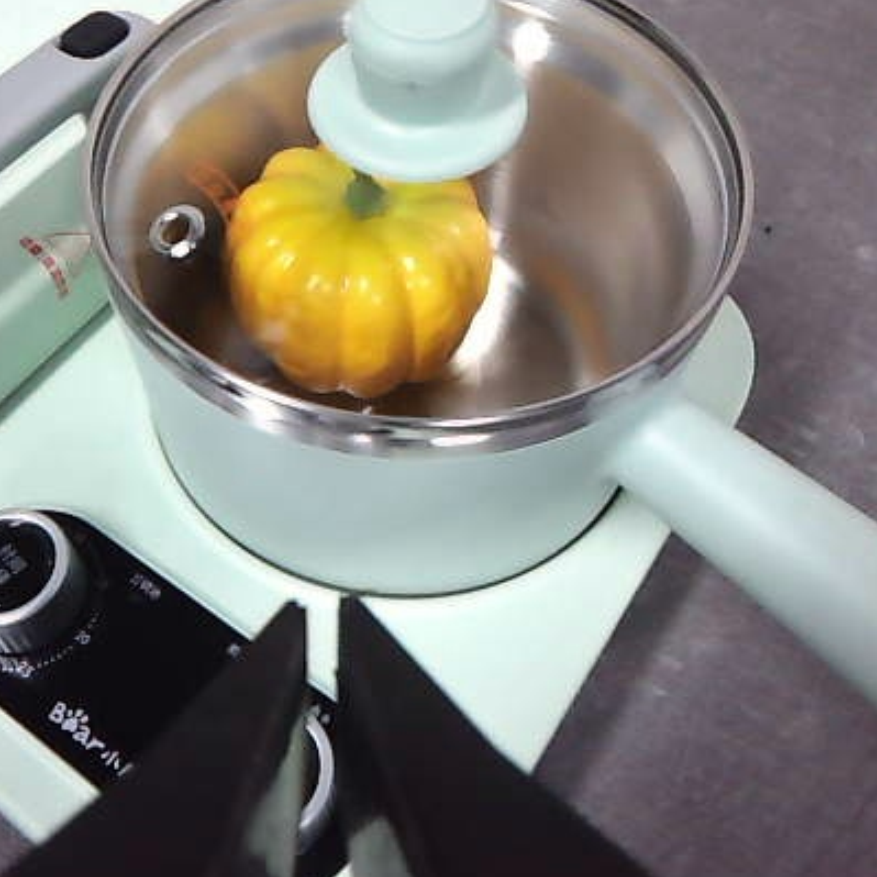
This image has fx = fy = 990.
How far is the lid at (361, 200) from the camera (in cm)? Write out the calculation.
Physical size ≈ 15.3 cm
Edges: (91, 200), (748, 200)
Size in the image = 748 - 91 = 657 px
Distance from the camera = focal length × physical size / size in the image = 990 × 15.3 / 657 = 23.1 cm
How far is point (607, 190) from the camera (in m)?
0.271
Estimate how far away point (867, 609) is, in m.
0.202
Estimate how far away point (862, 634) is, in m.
0.203
